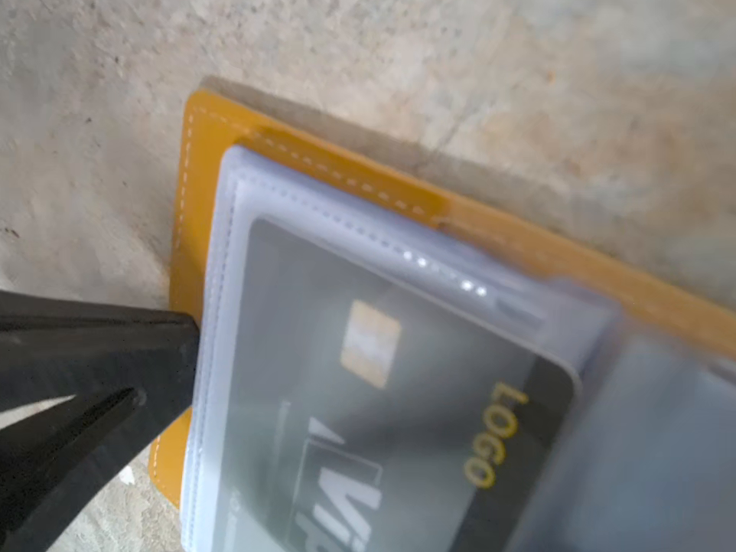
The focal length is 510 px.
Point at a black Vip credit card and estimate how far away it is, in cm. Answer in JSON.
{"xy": [396, 416], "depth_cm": 8.5}
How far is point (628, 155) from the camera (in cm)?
6.8
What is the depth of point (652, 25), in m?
0.063
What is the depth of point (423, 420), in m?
0.082
